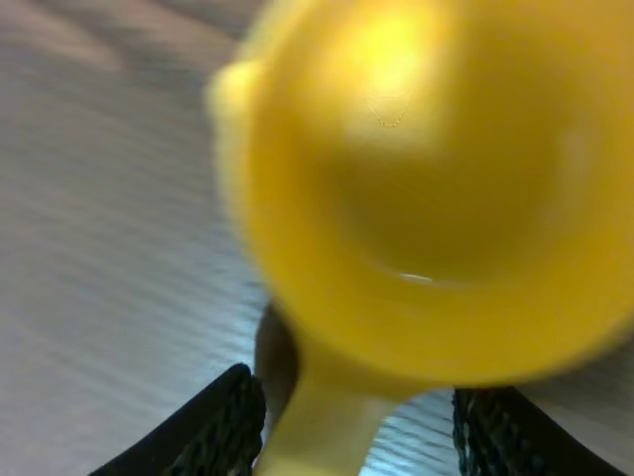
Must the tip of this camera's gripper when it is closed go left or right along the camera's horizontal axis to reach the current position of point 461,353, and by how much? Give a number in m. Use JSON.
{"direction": "right", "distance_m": 0.021}

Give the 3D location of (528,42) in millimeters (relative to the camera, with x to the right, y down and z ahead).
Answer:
(39, -36, 76)

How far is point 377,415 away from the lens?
95 millimetres

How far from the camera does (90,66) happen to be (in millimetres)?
98

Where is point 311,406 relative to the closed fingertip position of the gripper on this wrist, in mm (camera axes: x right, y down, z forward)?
(-10, 4, 2)

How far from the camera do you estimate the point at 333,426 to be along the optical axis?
3.78 inches

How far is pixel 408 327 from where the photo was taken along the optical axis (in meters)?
0.089

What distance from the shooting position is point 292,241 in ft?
0.302

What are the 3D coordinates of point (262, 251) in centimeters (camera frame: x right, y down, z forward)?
(-1.1, 0.3, 9.4)

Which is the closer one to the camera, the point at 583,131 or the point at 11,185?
the point at 583,131

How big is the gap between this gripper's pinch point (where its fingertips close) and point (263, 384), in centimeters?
2.2

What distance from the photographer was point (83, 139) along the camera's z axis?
101mm

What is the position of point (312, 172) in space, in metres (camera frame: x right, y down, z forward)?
(-0.001, -0.014, 0.090)

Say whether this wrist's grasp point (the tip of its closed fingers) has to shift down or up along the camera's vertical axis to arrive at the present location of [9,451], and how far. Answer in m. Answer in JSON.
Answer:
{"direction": "down", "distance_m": 0.022}

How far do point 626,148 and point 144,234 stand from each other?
0.336 ft

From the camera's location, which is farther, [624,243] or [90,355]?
[90,355]

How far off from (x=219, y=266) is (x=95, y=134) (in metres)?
0.040

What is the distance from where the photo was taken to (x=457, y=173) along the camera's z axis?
84mm

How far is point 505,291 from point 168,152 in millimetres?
78

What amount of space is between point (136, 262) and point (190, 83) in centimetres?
4.2

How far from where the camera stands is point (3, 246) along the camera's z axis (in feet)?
0.360

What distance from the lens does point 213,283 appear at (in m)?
0.100

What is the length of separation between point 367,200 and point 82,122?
6.6 cm

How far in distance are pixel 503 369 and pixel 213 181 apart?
0.239 ft
